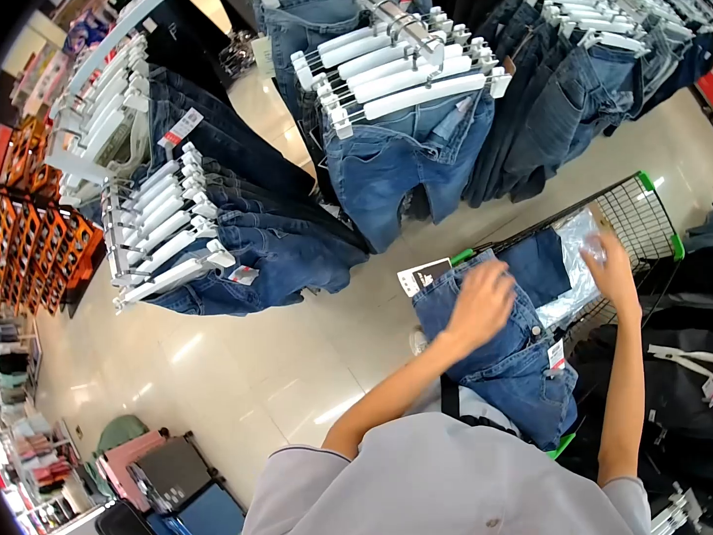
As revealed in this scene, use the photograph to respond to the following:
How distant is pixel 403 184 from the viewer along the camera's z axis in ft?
2.46

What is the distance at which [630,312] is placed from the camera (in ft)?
1.02

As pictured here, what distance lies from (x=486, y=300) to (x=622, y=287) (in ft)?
0.76

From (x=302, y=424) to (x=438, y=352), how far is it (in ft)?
4.68

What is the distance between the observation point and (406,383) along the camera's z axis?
0.43m

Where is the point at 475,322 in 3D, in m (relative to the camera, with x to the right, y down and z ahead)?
(0.179, 0.083, 0.425)

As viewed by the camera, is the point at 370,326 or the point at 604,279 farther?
the point at 370,326

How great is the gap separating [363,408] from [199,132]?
0.59 metres

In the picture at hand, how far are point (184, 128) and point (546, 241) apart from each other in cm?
112.5

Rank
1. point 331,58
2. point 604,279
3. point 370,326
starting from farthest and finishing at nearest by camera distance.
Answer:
point 370,326
point 331,58
point 604,279

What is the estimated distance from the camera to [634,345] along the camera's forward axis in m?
0.29

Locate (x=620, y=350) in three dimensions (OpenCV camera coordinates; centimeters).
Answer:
(39.4, 12.7, 31.0)

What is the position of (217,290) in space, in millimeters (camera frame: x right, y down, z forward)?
(-345, 53, 681)

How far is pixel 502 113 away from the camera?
75.3cm

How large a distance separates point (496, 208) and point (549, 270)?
0.69 m

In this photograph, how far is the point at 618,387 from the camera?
300mm

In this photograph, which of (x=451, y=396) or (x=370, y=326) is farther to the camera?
(x=370, y=326)

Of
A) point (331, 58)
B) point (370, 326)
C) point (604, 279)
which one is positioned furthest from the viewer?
point (370, 326)

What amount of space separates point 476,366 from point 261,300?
56.2 cm

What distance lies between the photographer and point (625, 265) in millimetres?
330

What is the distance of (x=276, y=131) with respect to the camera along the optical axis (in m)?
1.76

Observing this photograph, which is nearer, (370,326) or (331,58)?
(331,58)

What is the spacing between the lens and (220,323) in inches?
73.33
